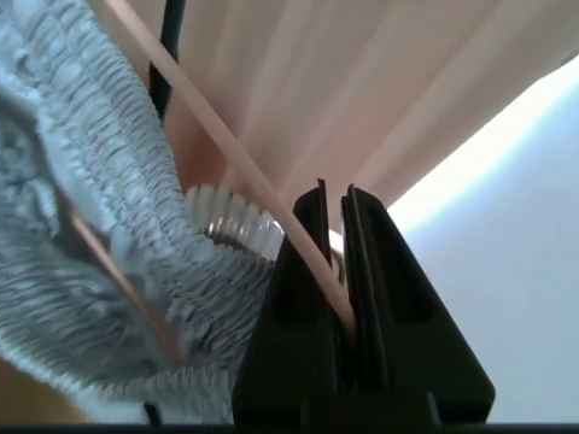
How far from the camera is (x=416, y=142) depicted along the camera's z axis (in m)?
1.108

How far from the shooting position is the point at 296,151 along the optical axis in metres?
1.056

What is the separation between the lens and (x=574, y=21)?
0.772 m

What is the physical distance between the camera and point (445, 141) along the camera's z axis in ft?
3.564

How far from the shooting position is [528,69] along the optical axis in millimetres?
884

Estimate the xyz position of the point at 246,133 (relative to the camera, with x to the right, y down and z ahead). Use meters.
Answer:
(-0.103, -0.201, 0.955)

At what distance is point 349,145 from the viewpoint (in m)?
1.070

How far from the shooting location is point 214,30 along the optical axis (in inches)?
27.32

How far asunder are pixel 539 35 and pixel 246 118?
0.651m

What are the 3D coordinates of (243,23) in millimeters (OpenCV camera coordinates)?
(-80, -336, 686)

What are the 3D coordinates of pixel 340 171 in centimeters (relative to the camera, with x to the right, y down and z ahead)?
(15.4, -13.6, 118.5)

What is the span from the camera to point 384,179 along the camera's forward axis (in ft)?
4.153

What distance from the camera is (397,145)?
1.105 meters
